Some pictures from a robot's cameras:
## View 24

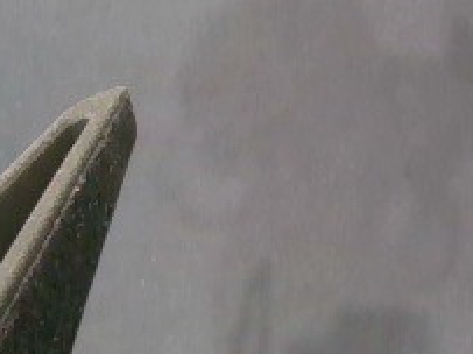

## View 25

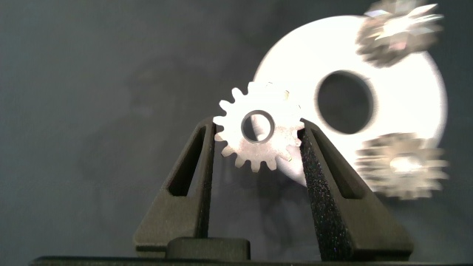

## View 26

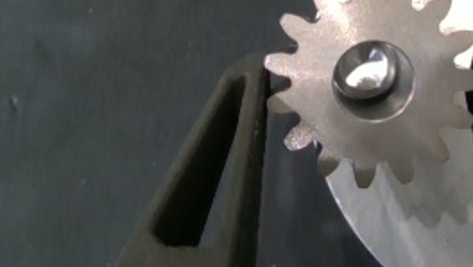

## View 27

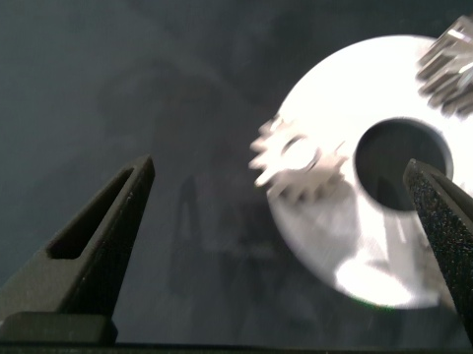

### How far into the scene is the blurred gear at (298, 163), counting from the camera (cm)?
About 15.6 cm

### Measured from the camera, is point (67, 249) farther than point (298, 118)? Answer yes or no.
No

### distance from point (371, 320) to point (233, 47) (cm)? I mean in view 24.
About 13.6 cm

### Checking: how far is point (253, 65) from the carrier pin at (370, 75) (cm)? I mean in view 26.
About 2.5 cm

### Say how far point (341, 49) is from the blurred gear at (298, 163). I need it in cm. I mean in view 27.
About 7.2 cm

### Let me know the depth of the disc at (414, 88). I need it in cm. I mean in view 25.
About 17.9 cm

